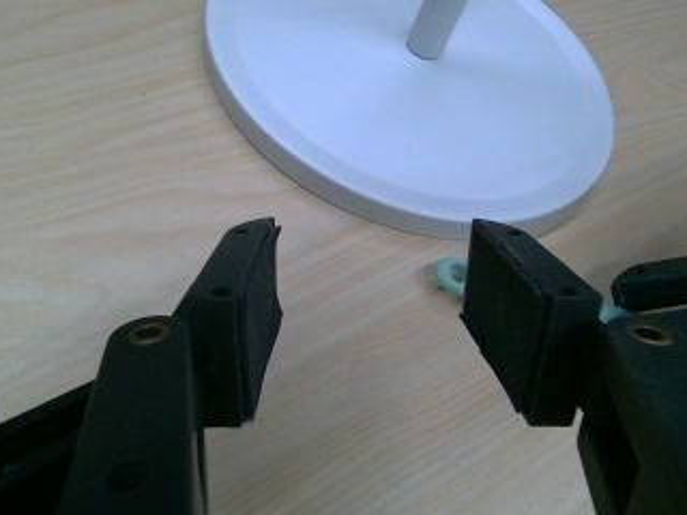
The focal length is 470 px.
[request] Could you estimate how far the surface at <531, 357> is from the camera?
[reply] 3.2 in.
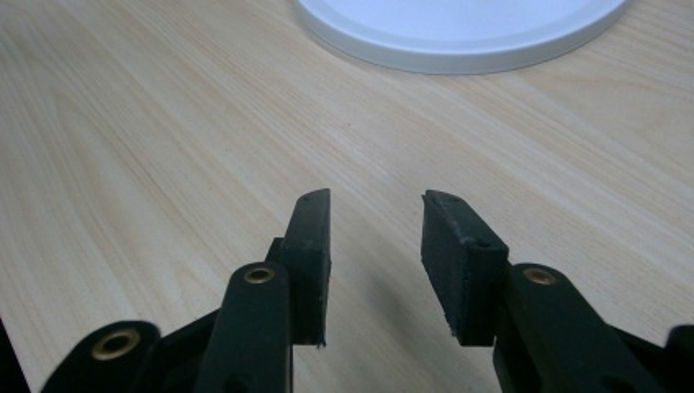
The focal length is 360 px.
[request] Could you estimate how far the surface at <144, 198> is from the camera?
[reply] 6.5 in.
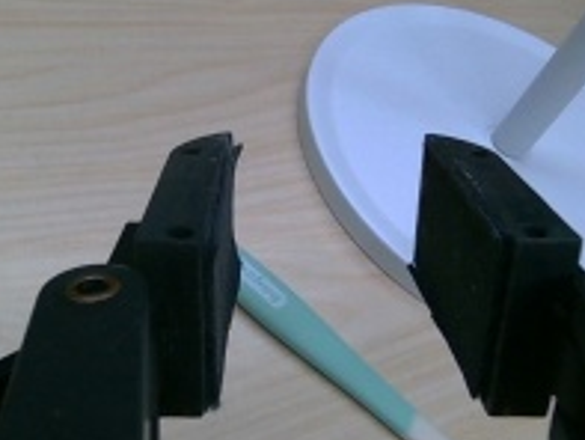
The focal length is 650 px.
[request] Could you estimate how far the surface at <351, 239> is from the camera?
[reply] 10.6 in.
